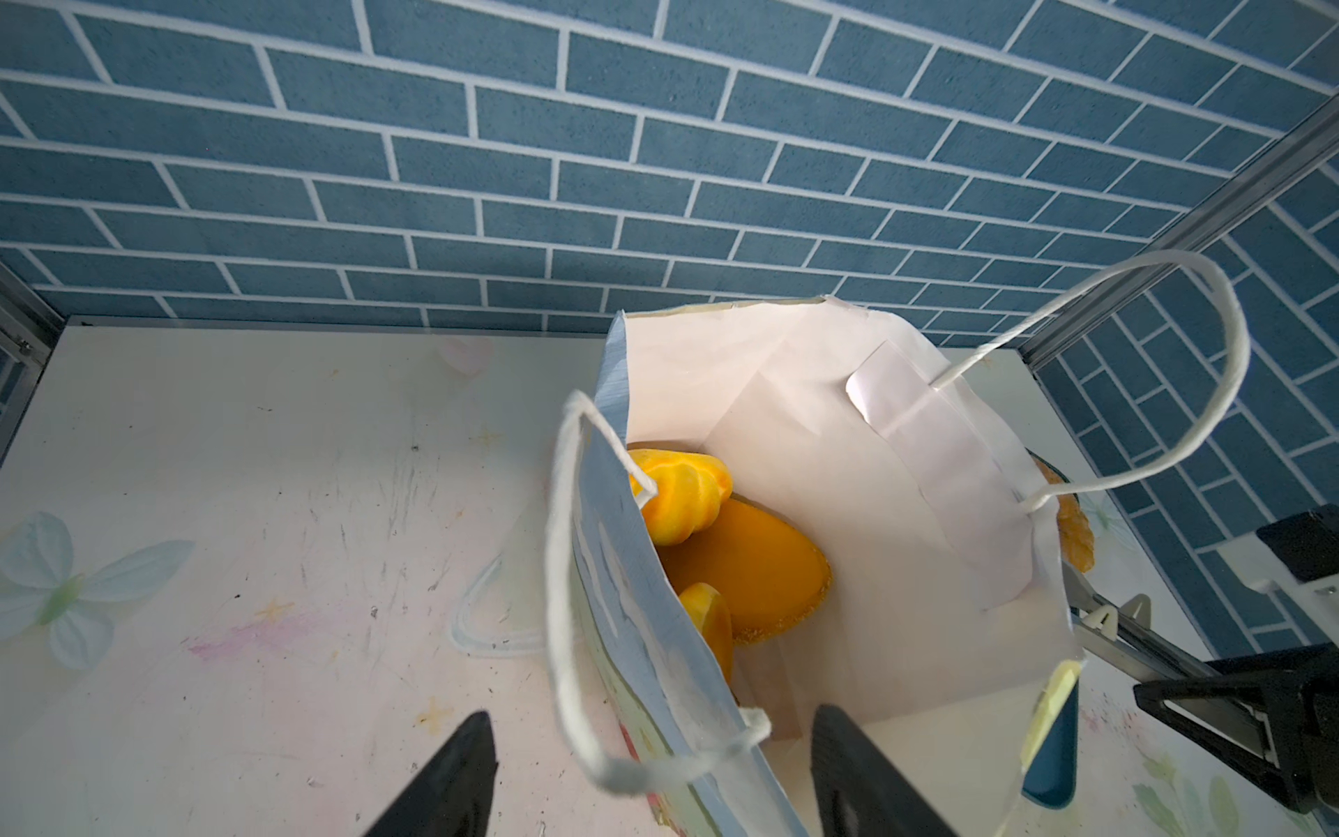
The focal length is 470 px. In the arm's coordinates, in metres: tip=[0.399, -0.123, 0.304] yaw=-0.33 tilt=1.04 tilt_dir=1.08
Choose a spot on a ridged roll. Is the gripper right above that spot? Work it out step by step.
Ridged roll: at (681, 493)
Going straight down, the gripper lands at: (538, 757)
Offset right in the image ≈ 0.054 m
Offset up in the image ≈ 0.119 m
Image right, in the arm's axes = (cos(yaw), sin(yaw)) = (cos(-0.33), sin(-0.33)) = (0.946, -0.324)
Image up, in the arm's axes = (-sin(yaw), cos(yaw)) = (0.324, 0.946)
Move = offset right × image right + offset up × image up = 0.054 × (0.946, -0.324) + 0.119 × (0.324, 0.946) = (0.090, 0.095) m
New position = tip + move = (0.399, -0.123) + (0.090, 0.095) = (0.489, -0.028) m
Distance to move = √(0.090² + 0.095²) = 0.131 m
Lined up (within 0.02 m)? 0.131 ≥ 0.02, so no
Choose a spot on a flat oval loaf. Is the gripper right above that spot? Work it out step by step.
Flat oval loaf: at (761, 580)
Going straight down, the gripper lands at: (538, 757)
Offset right in the image ≈ 0.113 m
Offset up in the image ≈ 0.082 m
Image right, in the arm's axes = (cos(yaw), sin(yaw)) = (cos(-0.33), sin(-0.33)) = (0.946, -0.324)
Image up, in the arm's axes = (-sin(yaw), cos(yaw)) = (0.324, 0.946)
Move = offset right × image right + offset up × image up = 0.113 × (0.946, -0.324) + 0.082 × (0.324, 0.946) = (0.133, 0.041) m
New position = tip + move = (0.399, -0.123) + (0.133, 0.041) = (0.532, -0.082) m
Distance to move = √(0.133² + 0.041²) = 0.139 m
Lined up (within 0.02 m)? 0.139 ≥ 0.02, so no
